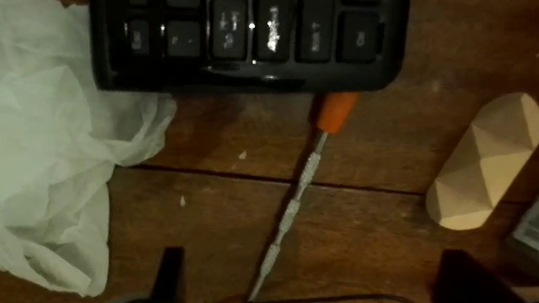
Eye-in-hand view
A string stretched from the crumpled white sheet at column 13, row 142 to the thin metal shaft at column 285, row 225 would measure 142 mm.
Based on the photo, the length of the wooden block at column 485, row 161 is estimated at 75 mm.
Along the camera's viewing axis, the wooden block at column 485, row 161 is 237 mm out.
Of the thin metal shaft at column 285, row 225 and the crumpled white sheet at column 13, row 142, the one farther from the camera is the thin metal shaft.
